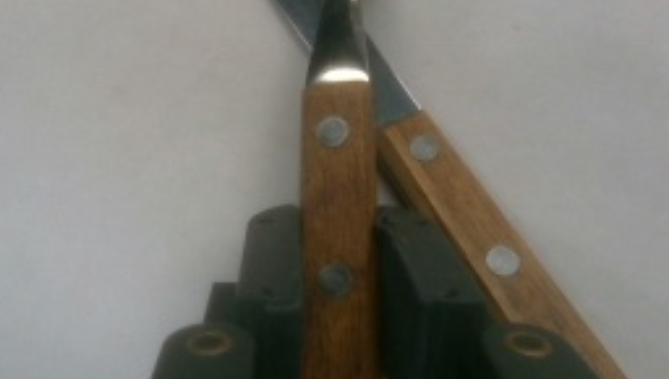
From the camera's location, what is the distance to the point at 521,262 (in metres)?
0.098

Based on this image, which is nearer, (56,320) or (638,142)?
(56,320)

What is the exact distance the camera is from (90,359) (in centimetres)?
11.0

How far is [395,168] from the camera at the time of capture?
0.106 m

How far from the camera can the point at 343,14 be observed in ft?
0.393

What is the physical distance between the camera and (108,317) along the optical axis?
0.114 meters

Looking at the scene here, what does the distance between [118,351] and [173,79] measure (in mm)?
65

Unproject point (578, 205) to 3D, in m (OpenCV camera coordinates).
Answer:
(0.053, 0.004, 0.128)

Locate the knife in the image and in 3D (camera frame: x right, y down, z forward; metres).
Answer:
(463, 223), at (0.022, 0.006, 0.100)

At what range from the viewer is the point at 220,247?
121 mm

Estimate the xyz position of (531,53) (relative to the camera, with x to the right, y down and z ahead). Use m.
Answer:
(0.047, -0.033, 0.143)

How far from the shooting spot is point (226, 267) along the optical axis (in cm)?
11.9

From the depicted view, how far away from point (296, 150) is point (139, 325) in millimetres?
51

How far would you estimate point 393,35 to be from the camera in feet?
0.470

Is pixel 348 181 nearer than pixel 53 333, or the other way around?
pixel 348 181

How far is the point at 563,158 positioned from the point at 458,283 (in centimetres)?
7.2

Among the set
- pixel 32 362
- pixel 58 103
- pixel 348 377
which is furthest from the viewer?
pixel 58 103

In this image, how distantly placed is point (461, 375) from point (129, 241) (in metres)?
0.081
